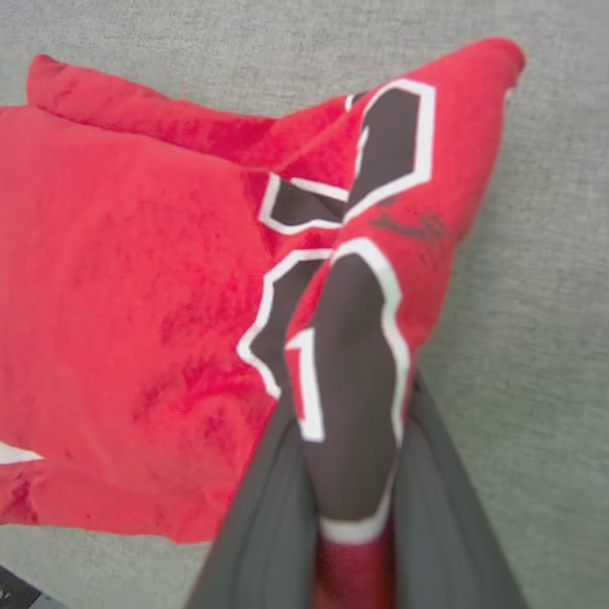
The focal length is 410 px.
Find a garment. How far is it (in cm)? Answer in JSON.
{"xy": [194, 252], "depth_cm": 12.8}
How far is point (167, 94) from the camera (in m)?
0.18
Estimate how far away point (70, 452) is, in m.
0.14
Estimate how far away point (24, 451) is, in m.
0.16
